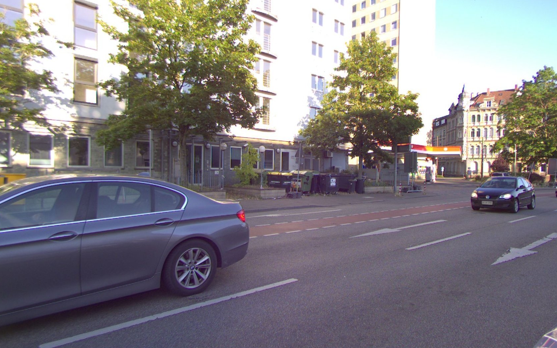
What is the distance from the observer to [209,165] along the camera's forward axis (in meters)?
27.5

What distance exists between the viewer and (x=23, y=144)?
15.9 m

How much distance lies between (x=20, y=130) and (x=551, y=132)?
61.6 metres

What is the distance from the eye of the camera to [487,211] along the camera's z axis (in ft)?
42.1

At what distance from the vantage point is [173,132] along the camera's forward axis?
20.5m

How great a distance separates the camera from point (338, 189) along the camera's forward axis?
2364 cm

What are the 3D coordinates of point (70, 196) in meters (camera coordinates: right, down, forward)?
(-2.27, 0.23, 3.69)

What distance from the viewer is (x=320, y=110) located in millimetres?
25383

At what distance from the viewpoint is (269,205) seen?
14.9 m

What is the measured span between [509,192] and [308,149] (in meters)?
13.2

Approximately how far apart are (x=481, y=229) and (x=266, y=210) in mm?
7813

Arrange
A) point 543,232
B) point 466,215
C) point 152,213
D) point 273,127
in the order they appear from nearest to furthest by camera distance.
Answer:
point 152,213 < point 543,232 < point 466,215 < point 273,127

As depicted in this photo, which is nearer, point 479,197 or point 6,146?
point 479,197

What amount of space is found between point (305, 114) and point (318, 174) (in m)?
8.64

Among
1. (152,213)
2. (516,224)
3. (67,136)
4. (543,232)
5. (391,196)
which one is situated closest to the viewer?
(152,213)

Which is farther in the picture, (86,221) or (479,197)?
(479,197)

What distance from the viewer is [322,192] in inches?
808

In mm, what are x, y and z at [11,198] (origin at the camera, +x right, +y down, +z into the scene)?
(-2440, 214, 3108)

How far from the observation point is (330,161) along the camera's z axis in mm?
30275

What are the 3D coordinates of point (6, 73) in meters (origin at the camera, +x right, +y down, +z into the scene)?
(-8.65, -3.07, 10.79)

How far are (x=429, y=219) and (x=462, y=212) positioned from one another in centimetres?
285

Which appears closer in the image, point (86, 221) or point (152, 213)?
point (86, 221)

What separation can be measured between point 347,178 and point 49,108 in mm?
17667
